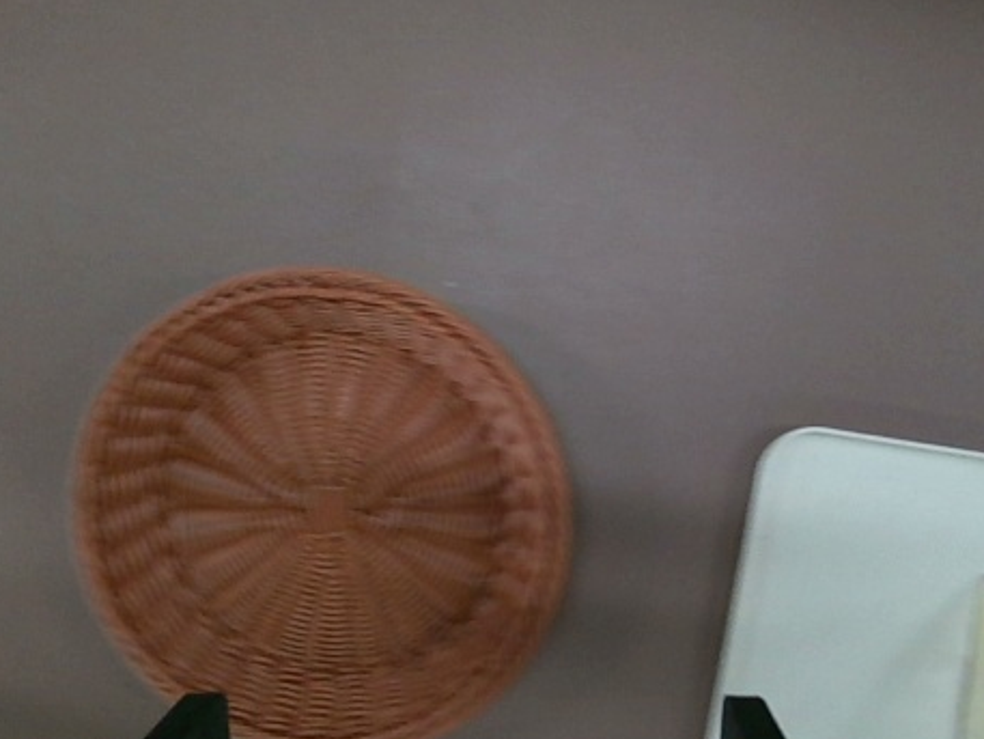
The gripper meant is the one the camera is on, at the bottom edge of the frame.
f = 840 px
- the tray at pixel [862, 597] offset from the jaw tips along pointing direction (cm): 35.8
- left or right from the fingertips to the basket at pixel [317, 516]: left
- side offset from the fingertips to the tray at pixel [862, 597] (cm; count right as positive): +21.9
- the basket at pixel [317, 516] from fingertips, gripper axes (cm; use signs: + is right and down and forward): -12.8, +5.6, +35.6
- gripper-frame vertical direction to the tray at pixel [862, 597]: down
